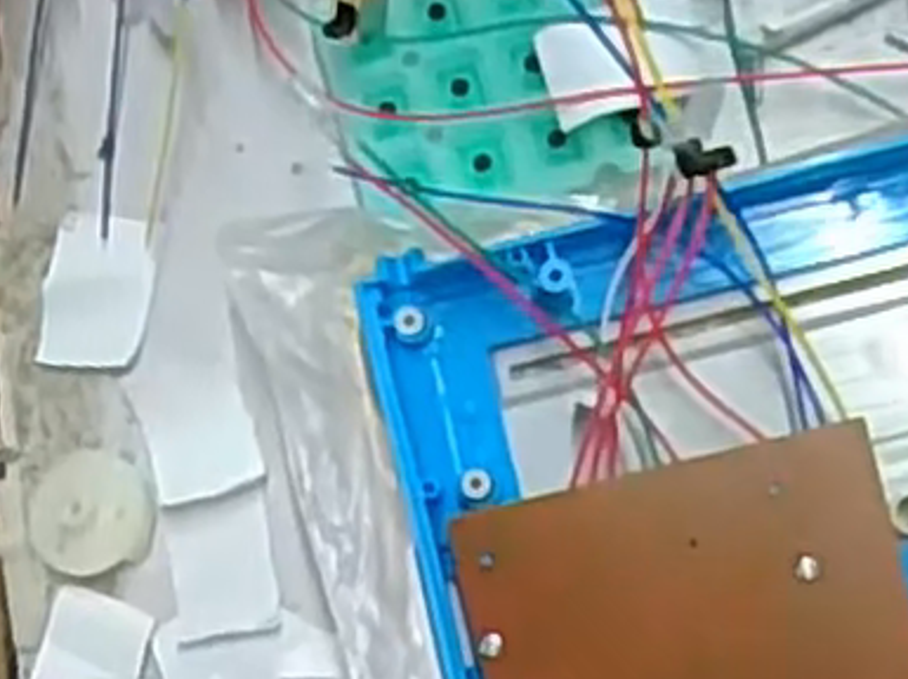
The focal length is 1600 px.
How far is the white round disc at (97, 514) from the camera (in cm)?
29.9
